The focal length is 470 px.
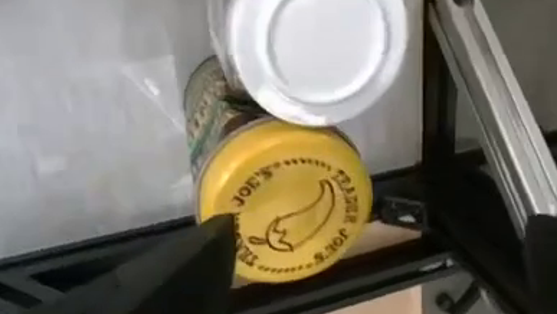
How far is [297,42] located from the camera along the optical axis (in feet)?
0.407

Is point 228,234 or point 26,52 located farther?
point 26,52

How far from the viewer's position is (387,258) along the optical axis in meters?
0.284

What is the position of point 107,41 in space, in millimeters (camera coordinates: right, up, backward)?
(-72, 49, -209)

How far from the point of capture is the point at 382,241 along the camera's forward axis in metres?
0.288

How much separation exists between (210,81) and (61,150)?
0.087 meters

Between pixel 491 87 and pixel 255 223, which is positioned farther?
pixel 491 87

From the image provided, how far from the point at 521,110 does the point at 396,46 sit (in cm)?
10.1

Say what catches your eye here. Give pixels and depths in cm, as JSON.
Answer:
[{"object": "white-capped round jar", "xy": [318, 30], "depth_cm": 12.4}]

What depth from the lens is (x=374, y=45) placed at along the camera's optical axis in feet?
0.421

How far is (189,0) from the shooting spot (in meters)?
0.210

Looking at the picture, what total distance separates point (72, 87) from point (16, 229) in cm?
7.5

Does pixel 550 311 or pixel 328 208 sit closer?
pixel 550 311

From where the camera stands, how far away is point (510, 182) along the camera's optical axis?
19.6 cm

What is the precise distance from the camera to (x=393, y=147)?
264 mm

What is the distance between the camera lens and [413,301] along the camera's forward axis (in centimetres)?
32.2

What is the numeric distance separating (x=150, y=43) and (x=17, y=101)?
59 millimetres

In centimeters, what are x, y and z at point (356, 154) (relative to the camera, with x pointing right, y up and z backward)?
(2.4, 0.1, -13.8)
